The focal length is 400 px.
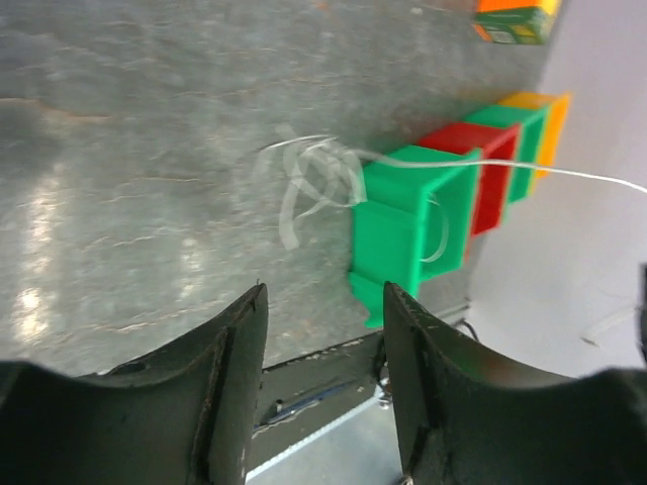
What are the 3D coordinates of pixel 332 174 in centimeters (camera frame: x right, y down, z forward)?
(0.2, -6.0, 34.5)

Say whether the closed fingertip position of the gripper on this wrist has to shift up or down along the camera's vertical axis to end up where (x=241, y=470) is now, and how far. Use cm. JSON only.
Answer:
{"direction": "down", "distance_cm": 4.0}

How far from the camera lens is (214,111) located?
0.238m

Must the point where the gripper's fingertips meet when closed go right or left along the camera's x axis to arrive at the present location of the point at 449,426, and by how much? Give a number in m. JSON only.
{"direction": "right", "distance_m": 0.023}

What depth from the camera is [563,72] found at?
0.769m

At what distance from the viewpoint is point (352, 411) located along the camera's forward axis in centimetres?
54.3

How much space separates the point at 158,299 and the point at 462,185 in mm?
308

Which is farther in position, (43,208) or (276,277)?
(276,277)

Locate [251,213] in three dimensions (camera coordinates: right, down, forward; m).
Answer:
(-0.057, -0.022, 0.287)

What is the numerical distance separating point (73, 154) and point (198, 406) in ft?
0.555

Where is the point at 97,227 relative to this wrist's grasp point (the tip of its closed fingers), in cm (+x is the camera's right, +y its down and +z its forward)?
(-12.0, -2.8, 5.8)

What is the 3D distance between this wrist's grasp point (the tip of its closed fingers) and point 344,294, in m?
0.284

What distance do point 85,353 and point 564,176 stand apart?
0.830m

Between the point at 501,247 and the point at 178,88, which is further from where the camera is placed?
the point at 501,247

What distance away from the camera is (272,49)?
0.838 feet

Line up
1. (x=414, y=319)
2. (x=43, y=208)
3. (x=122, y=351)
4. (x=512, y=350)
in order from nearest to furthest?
(x=414, y=319)
(x=43, y=208)
(x=122, y=351)
(x=512, y=350)

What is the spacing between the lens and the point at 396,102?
389 mm

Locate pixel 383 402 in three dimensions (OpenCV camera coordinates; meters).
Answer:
(0.085, 0.253, 0.627)

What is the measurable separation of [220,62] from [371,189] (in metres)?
0.173

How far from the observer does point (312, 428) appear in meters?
0.468

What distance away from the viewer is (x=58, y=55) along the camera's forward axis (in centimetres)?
17.0

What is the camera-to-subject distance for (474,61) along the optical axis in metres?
0.495

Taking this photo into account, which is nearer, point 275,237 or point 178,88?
point 178,88

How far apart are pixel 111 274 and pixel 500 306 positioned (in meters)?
0.788

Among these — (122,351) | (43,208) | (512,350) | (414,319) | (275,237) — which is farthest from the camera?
(512,350)

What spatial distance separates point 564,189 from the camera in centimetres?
76.6

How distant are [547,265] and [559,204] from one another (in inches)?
4.78
